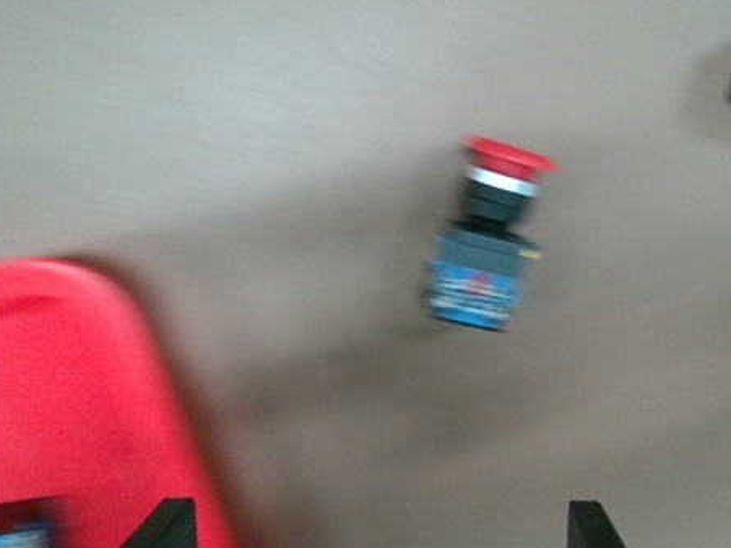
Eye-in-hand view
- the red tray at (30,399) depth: 28.7 cm.
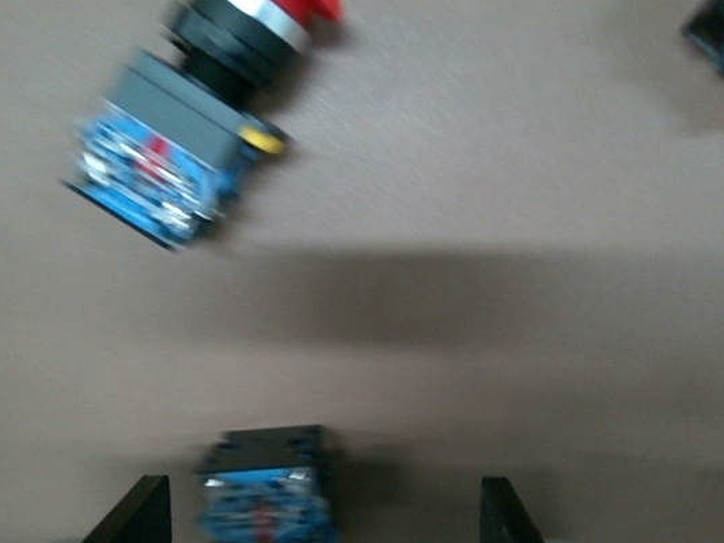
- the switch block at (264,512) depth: 14.5 cm.
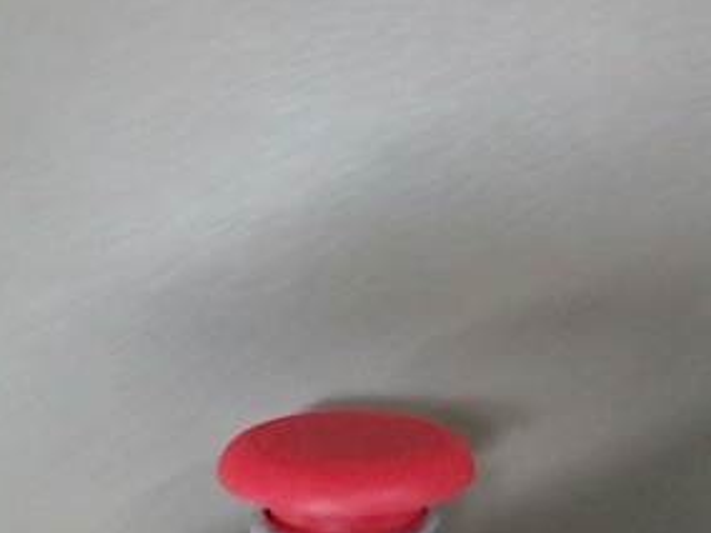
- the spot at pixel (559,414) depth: 17.4 cm.
